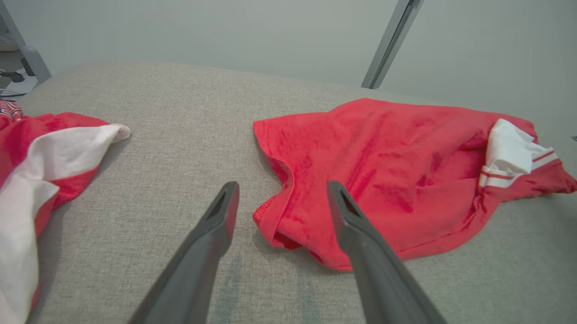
What is the distance between point x=251, y=143 and point x=438, y=295, measured point to point? Give it in m. No need to be exact.
0.21 meters
What is the distance between point x=229, y=312 and point x=472, y=36, measured point to point? Give it in m. No need to be exact.
0.86 meters
What is the distance between point x=249, y=196 and point x=496, y=177, measured point to point? Give it in m. No need to be exact.
0.24 meters
How far is point x=251, y=143 from me, looking through this camera? Give it in m. No need to be exact.
0.23 meters
Which has more distance from the camera: point x=438, y=295 or point x=229, y=312?
point x=438, y=295
For this photo, is point x=249, y=196 or point x=472, y=36 closer to the camera?
point x=249, y=196
how far away is point x=496, y=177 from the camera in this shot
Give it in m. No need to be exact.
0.21 meters
Let me know the depth of point x=192, y=177. Give it in m. No need to be exact.
0.19 meters
